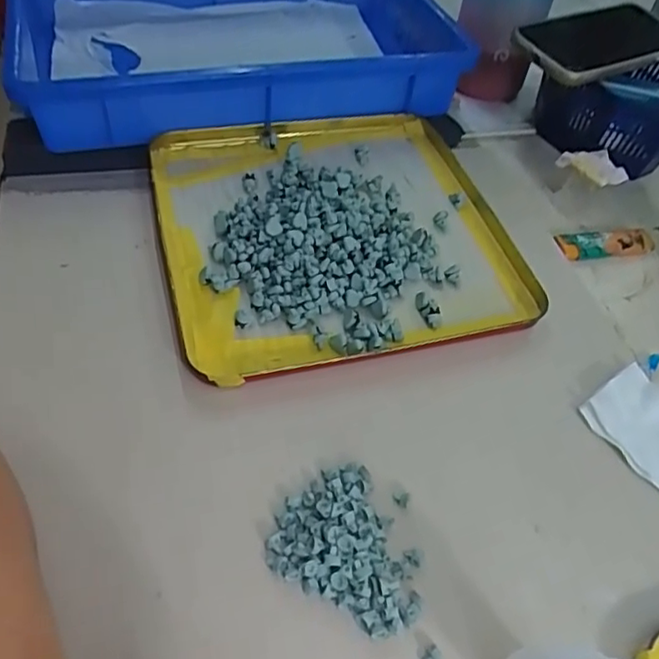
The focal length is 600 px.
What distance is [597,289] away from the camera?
44.5cm

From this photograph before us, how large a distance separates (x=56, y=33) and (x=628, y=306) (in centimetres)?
58.7

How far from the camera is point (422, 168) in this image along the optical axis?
0.50 meters

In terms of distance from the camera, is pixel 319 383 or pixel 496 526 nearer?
pixel 496 526

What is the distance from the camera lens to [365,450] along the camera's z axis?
1.087ft

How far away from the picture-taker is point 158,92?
1.469 feet

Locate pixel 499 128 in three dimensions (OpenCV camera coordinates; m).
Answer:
(0.163, -0.193, 0.578)

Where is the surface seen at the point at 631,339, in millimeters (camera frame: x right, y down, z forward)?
(211, 7, 421)

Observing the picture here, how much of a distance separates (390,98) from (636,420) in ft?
1.06

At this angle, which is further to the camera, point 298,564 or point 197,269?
point 197,269

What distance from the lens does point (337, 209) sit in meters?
0.43

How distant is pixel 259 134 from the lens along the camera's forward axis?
50.7cm

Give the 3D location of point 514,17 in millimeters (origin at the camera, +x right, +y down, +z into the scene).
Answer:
(163, -275, 531)

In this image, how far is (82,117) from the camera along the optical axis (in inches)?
18.42

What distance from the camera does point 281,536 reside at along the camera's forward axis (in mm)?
296

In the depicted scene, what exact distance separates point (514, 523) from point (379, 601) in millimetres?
87

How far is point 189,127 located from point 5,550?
35.2cm

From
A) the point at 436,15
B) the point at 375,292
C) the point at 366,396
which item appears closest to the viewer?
the point at 366,396

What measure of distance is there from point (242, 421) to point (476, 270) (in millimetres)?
198

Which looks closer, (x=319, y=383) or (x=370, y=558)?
(x=370, y=558)

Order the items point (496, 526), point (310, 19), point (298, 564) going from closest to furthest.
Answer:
point (298, 564)
point (496, 526)
point (310, 19)

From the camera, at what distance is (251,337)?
37.7 centimetres

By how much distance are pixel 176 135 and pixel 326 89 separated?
0.13 metres
